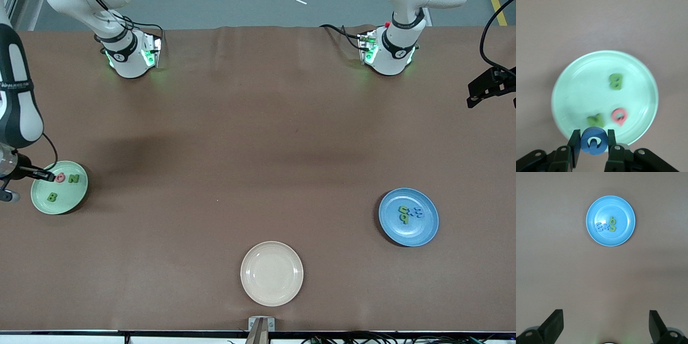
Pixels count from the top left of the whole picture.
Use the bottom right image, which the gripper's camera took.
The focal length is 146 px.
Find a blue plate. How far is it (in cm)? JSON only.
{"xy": [619, 207], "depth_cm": 58.9}
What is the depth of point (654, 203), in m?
0.594
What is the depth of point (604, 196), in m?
0.593
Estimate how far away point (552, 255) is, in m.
0.646
